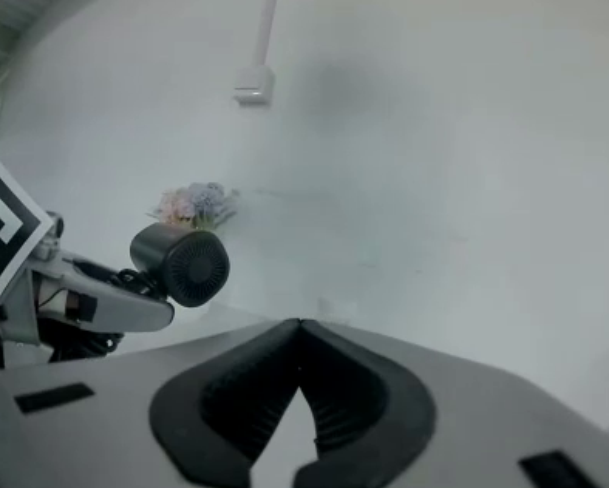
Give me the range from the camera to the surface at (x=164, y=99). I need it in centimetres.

57.3

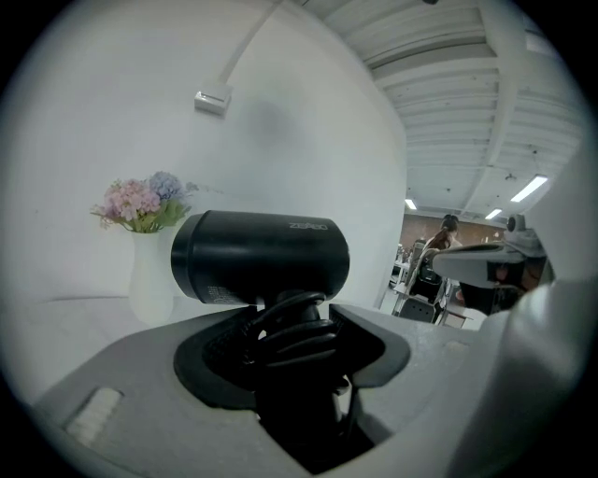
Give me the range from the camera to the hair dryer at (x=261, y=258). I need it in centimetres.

9.7

